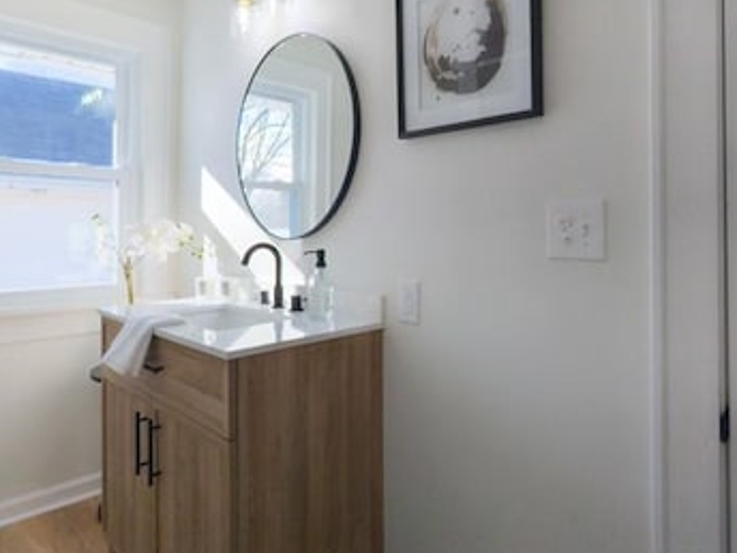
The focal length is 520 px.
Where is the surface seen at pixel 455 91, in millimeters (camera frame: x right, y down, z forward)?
(231, -488, 1303)

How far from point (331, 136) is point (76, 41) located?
1.41 m

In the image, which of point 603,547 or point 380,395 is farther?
point 380,395

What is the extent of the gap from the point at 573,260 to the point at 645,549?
1.94 feet

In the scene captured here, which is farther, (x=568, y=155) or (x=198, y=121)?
(x=198, y=121)

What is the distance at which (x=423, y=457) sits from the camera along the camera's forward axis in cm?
150

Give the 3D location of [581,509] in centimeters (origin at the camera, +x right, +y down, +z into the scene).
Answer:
(47, 50, 117)

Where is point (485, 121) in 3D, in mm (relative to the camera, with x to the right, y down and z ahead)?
(292, -387, 1233)

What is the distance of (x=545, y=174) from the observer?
45.3 inches

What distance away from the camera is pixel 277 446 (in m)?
1.36

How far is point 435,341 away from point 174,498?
82 centimetres

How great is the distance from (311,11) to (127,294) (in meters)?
1.50

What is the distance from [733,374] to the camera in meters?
0.92

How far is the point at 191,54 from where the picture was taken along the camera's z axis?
2.48 meters

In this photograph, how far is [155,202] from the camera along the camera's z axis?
257 cm

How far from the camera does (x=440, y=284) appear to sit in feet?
4.62

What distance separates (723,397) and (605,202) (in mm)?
421

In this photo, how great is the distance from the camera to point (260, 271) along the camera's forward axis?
2052mm

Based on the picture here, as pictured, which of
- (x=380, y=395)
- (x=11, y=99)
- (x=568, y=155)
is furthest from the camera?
(x=11, y=99)

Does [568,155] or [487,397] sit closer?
[568,155]

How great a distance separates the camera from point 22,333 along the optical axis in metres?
2.30

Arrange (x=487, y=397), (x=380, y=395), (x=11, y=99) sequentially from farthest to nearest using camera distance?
(x=11, y=99) → (x=380, y=395) → (x=487, y=397)

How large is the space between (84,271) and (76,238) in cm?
15
